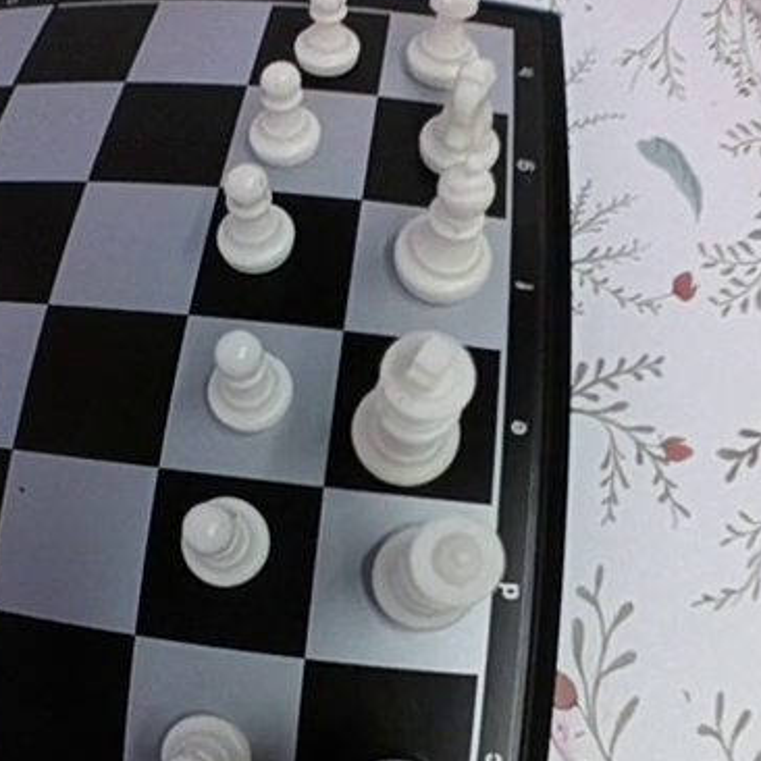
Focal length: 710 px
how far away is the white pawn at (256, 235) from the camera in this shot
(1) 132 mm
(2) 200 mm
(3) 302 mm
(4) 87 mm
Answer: 1
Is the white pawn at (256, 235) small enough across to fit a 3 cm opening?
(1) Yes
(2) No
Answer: 1
